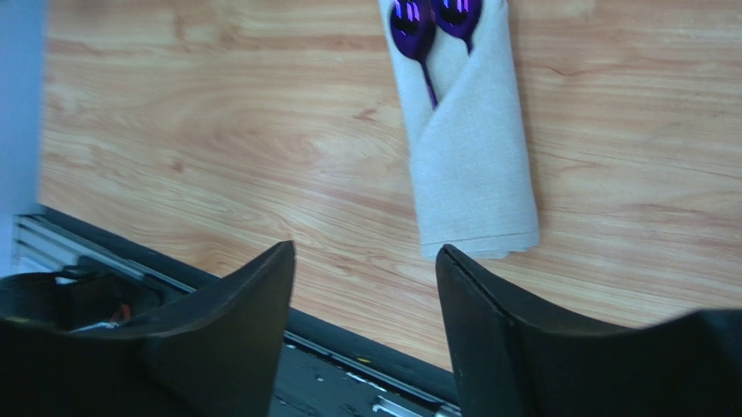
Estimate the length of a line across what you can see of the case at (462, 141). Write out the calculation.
Actual span ≈ 17.3 cm
Endpoints: (447, 33), (479, 258)
Span in pixels = √((479 - 447)² + (258 - 33)²) = 227 px
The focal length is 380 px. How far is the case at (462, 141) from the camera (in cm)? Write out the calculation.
Depth = focal length × actual span / span in pixels = 380 × 17.3 / 227 = 29.0 cm
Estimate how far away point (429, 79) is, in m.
0.293
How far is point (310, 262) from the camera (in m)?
0.376
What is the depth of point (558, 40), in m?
0.266
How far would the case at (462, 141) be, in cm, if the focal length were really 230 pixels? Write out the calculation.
Depth = focal length × actual span / span in pixels = 230 × 17.3 / 227 = 17.5 cm
